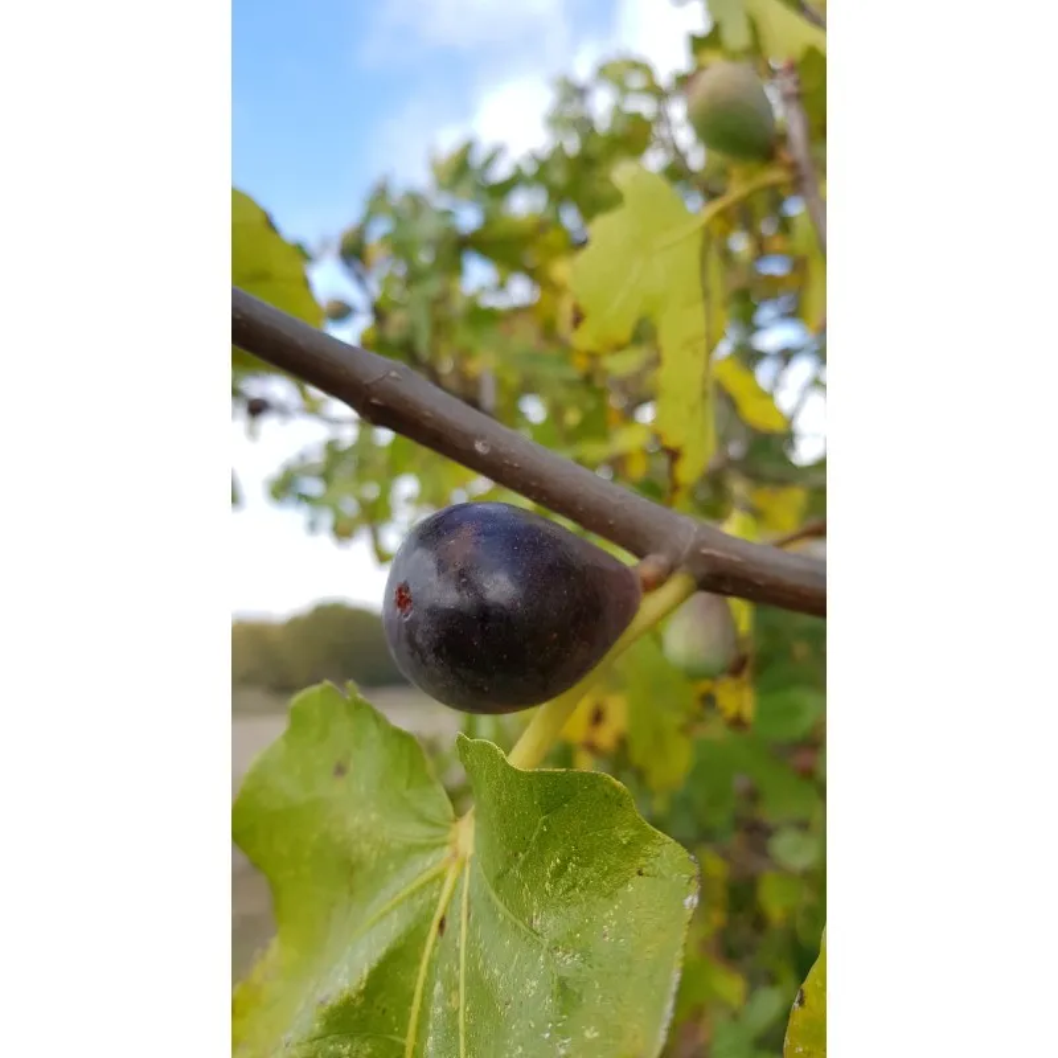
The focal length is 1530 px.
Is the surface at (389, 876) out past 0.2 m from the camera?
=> yes
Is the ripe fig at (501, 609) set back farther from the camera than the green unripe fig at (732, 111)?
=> no
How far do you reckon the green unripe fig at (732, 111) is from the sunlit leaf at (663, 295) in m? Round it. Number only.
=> 0.06
